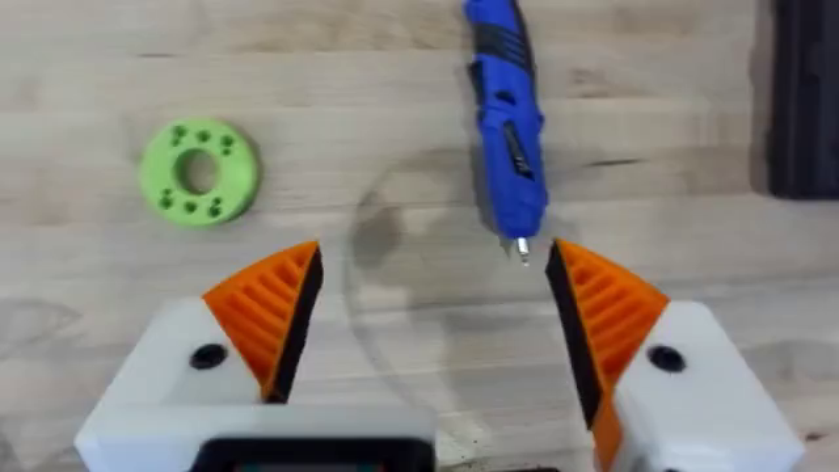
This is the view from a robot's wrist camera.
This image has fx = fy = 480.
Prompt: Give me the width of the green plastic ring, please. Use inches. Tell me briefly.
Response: About 3.6 inches.

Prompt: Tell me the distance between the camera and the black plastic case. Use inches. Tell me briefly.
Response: 15.2 inches or so.

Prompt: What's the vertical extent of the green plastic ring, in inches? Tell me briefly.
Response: I'd say 0.9 inches.

